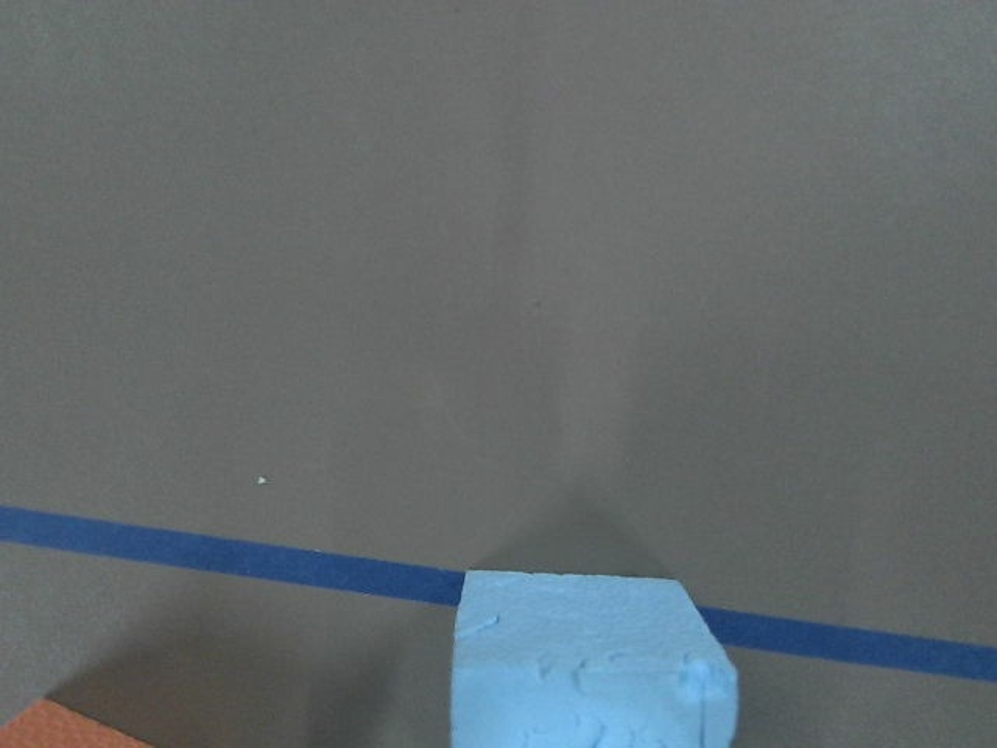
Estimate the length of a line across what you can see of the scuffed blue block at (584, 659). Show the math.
Physical size ≈ 5.6 cm
Opposite edges: (454, 659), (728, 659)
Apparent size = 728 − 454 = 274 px
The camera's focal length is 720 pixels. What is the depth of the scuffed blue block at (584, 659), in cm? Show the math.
Distance from the camera = focal length × physical size ÷ apparent size = 720 × 5.6 ÷ 274 = 14.7 cm
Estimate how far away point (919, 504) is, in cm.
19.8
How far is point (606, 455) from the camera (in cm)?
19.8
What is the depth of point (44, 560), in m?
0.201
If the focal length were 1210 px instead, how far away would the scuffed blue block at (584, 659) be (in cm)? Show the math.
Distance from the camera = focal length × physical size ÷ apparent size = 1210 × 5.6 ÷ 274 = 24.7 cm
